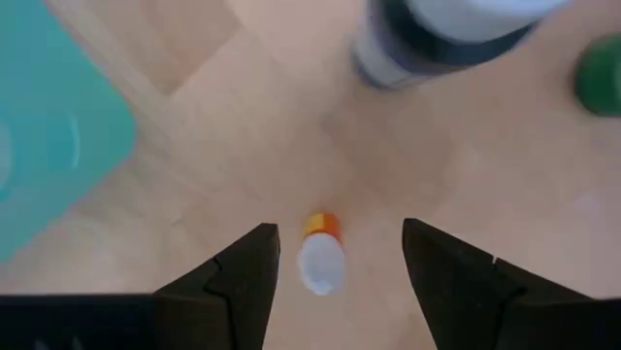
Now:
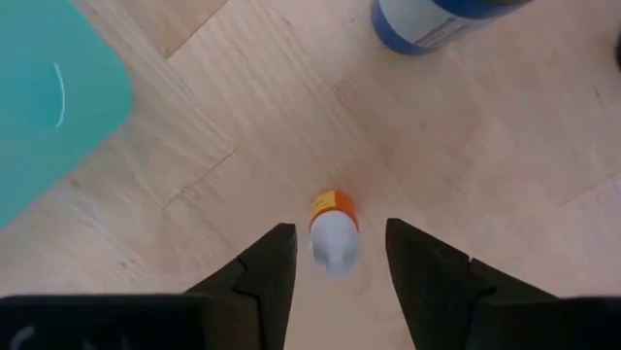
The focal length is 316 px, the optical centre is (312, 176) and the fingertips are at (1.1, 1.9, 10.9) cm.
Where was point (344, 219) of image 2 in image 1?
[331, 241]
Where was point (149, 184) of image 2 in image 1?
[152, 210]
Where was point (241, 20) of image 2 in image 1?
[235, 63]
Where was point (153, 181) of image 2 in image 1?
[156, 208]
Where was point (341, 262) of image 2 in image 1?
[328, 283]
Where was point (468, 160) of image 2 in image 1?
[442, 184]
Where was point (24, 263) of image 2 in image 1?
[29, 283]
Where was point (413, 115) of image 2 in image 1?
[391, 145]
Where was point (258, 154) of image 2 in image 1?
[252, 181]
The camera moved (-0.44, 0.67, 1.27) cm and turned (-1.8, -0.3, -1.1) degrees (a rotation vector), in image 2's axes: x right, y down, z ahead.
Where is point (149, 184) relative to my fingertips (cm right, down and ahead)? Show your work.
In image 1: (152, 210)
Lens distortion: small
Corrected for the turn = (152, 210) rotated by (1.8, 0.3, 1.1) degrees = (154, 197)
Disparity in y = 197 - 184 = 13 px
Pixels from centre = 197 - 176 = 21 px
Depth = (focal length · move down - pixels from centre · move ahead) / disparity = (316 · 0.67 - 21 · 1.27) / 13 = (211.72 - 26.67) / 13 = 185.05 / 13 = 14.2 cm
Right of the camera = (x - centre x) · depth / focal length = (149 - 312) · 14.2 / 316 = -7.3 cm
Down from the camera = (y - centre y) · depth / focal length = (184 - 176) · 14.2 / 316 = 0.4 cm
From the fingertips = (right, down, depth) - fingertips = (-7.3, 0.4, 14.2) - (1.1, 1.9, 10.9) = (-8.4, -1.5, 3.3) cm
Between the fingers? no
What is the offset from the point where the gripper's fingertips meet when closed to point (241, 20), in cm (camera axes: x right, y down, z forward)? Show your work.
In image 1: (235, 63)
Lens distortion: small
Corrected for the turn = (235, 63) rotated by (1.8, 0.3, 1.1) degrees = (238, 50)
Disparity in y = 50 - 20 = 30 px
Pixels from centre = 50 - 176 = -126 px
Depth = (focal length · move down - pixels from centre · move ahead) / disparity = (316 · 0.67 - (-126) · 1.27) / 30 = (211.72 - (-160.02)) / 30 = 371.74 / 30 = 12.4 cm
Right of the camera = (x - centre x) · depth / focal length = (241 - 312) · 12.4 / 316 = -2.8 cm
Down from the camera = (y - centre y) · depth / focal length = (20 - 176) · 12.4 / 316 = -6.1 cm
From the fingertips = (right, down, depth) - fingertips = (-2.8, -6.1, 12.4) - (1.1, 1.9, 10.9) = (-3.9, -8.0, 1.5) cm
Between the fingers? no
